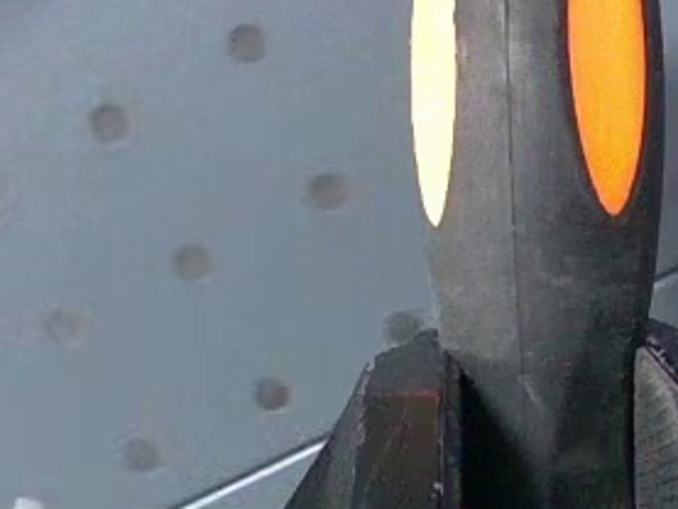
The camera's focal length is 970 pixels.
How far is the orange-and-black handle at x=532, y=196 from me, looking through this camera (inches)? 3.2
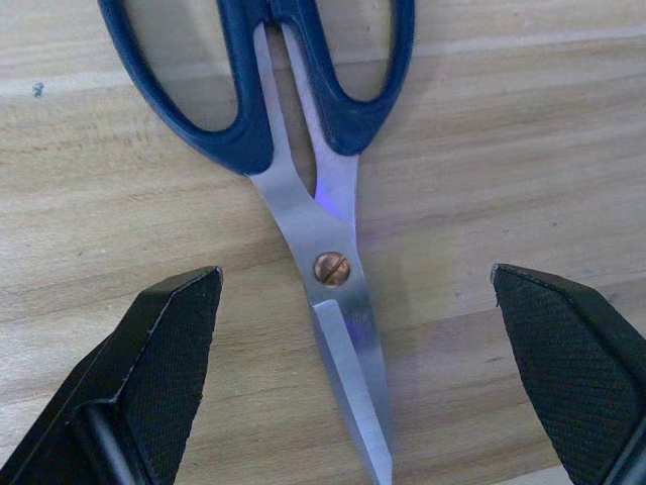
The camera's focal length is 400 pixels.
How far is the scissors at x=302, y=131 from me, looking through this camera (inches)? 4.6
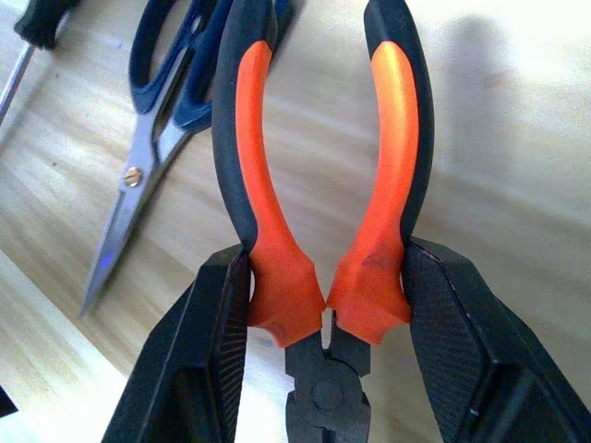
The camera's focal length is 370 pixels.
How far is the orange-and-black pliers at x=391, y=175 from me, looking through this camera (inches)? 3.4
